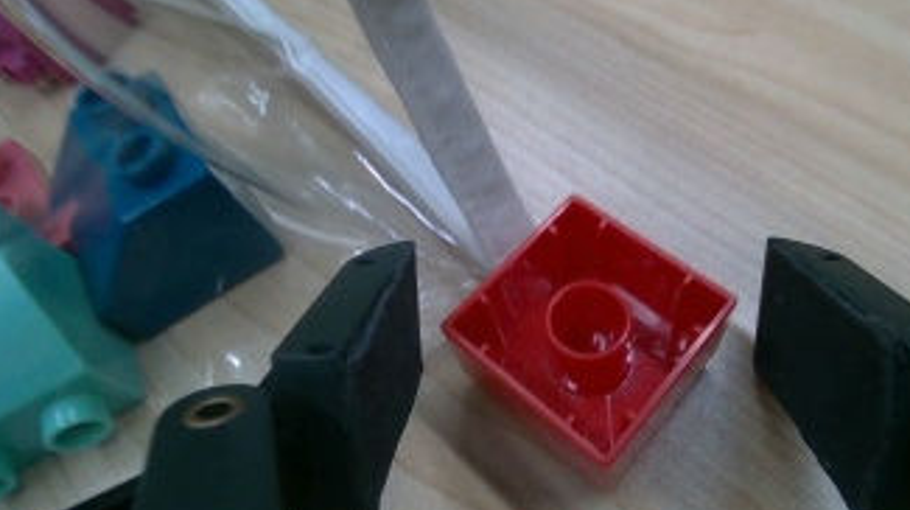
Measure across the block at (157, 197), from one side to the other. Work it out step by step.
Real size ≈ 2.9 cm
Opposite edges: (83, 267), (199, 158)
Size in pixels = √((199 − 83)² + (267 − 158)²) = 159 px
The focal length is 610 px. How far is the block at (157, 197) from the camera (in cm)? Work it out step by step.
Depth = focal length × real size ÷ size in pixels = 610 × 2.9 ÷ 159 = 11.1 cm
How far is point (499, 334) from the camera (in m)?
0.088
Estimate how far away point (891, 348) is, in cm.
6.4
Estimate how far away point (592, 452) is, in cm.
7.2
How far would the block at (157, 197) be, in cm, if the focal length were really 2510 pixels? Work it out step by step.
Depth = focal length × real size ÷ size in pixels = 2510 × 2.9 ÷ 159 = 45.8 cm
